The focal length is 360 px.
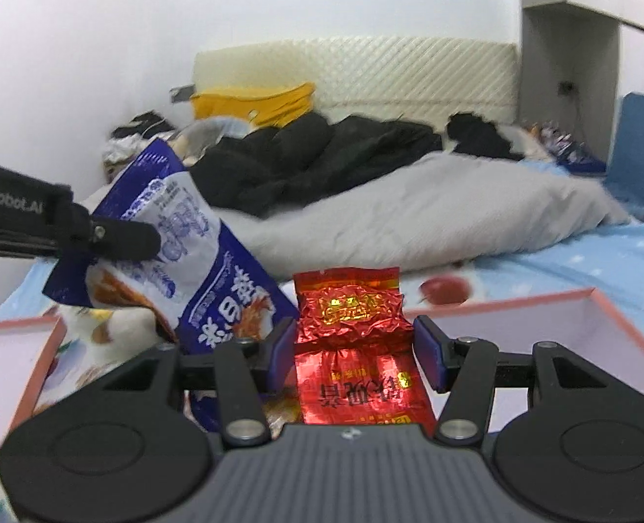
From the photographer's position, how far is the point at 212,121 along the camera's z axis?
4.668 ft

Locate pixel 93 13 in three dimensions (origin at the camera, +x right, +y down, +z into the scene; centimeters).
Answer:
(-123.5, -124.3, 128.1)

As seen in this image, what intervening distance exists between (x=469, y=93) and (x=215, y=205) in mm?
1581

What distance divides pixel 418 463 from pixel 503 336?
17.24 inches

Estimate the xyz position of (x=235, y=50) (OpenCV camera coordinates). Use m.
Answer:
(-0.499, -1.138, 1.708)

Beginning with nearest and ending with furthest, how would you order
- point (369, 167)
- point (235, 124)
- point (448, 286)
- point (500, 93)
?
1. point (448, 286)
2. point (369, 167)
3. point (235, 124)
4. point (500, 93)

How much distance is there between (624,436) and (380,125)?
1.108 m

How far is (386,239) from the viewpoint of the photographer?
0.657 m

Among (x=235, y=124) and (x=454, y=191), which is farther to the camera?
(x=235, y=124)

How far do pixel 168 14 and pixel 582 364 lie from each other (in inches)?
94.03

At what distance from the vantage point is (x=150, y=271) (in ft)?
0.595

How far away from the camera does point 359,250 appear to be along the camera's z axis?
646 millimetres

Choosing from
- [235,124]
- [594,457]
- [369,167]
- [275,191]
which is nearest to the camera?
[594,457]

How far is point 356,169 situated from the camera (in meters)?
0.853

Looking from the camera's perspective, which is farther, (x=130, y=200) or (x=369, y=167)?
(x=369, y=167)

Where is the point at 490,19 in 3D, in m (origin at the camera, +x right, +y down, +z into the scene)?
(0.929, -1.366, 1.558)

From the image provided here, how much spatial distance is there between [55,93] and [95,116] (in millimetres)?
367

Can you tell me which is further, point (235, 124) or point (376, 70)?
point (376, 70)

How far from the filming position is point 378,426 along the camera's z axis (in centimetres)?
6.0

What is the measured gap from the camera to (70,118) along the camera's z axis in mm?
1338

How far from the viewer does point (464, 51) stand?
161.5 centimetres

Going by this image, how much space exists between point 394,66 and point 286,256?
1515 mm

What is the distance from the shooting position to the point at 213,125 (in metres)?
1.421
